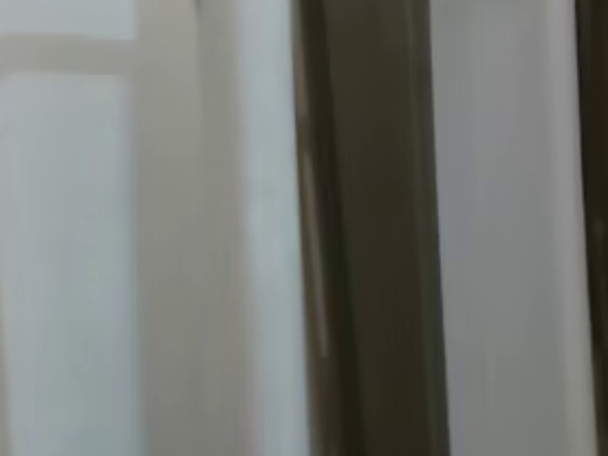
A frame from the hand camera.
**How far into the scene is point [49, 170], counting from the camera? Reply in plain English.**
The camera is separated from point [49, 170] by 157 mm.

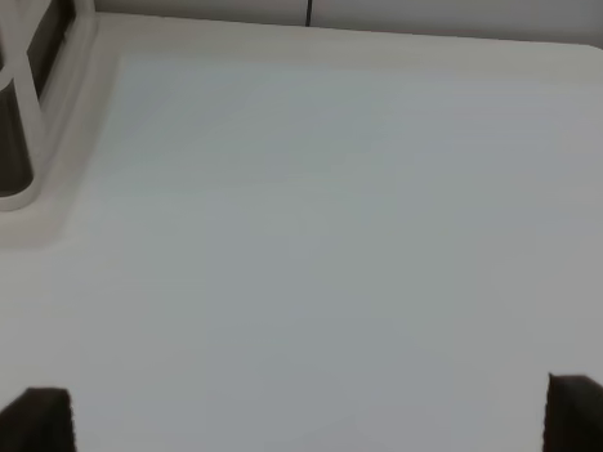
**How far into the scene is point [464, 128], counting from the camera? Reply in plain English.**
The camera is separated from point [464, 128] by 568 mm.

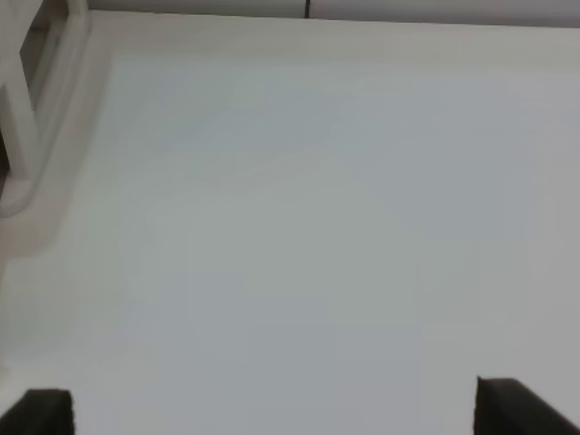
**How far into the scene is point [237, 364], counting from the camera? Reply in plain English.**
The camera is separated from point [237, 364] by 417 mm.

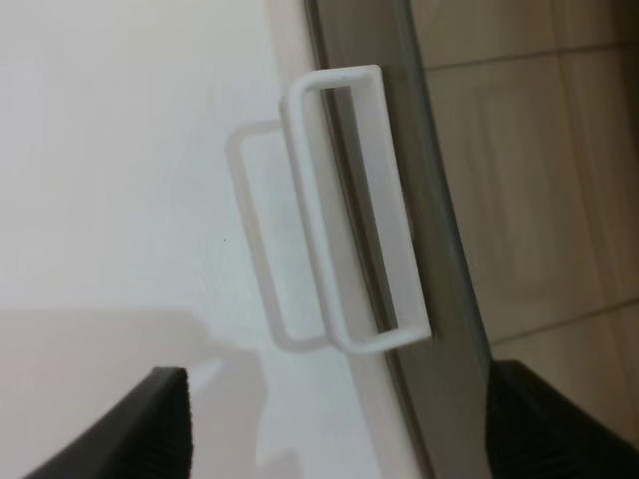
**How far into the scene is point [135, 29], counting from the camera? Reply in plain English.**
The camera is separated from point [135, 29] by 233 mm.

